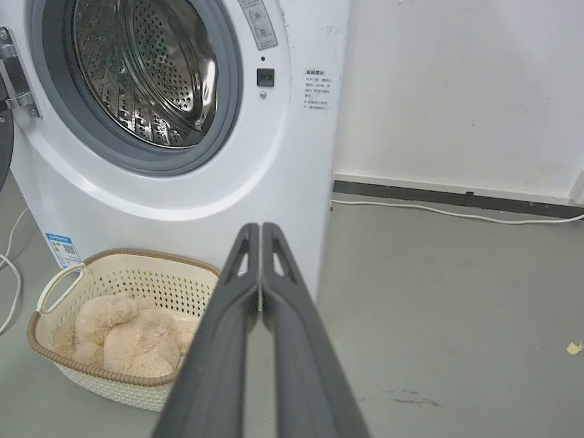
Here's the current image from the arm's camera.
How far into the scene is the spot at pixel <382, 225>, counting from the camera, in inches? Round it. Somewhere near 39 inches.
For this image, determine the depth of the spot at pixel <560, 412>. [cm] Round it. Roughly 58 centimeters from the viewpoint.
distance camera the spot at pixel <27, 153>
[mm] That's 539 millimeters.
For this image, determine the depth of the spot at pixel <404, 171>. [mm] Looks like 1023 millimeters.
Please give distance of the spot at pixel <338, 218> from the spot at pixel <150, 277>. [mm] Straight line: 562 millimeters.
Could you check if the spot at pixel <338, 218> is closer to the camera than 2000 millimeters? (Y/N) Y
